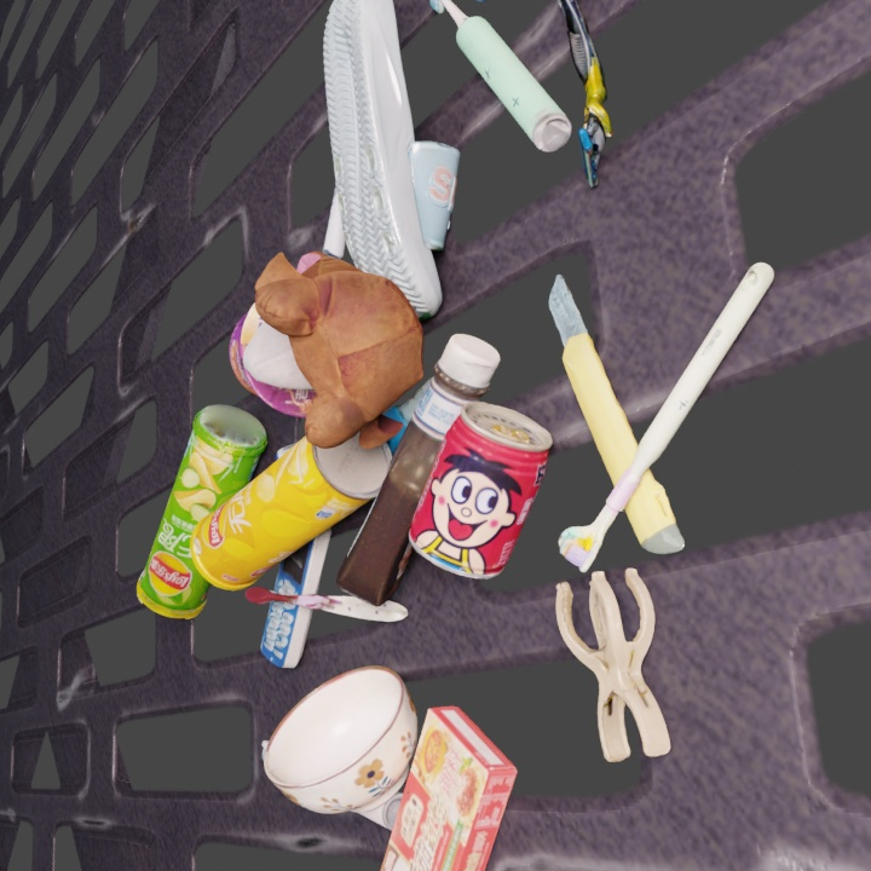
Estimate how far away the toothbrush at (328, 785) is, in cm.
86.6
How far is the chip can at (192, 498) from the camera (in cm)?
107.6
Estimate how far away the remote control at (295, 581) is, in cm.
94.0
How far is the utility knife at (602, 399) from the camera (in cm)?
63.9
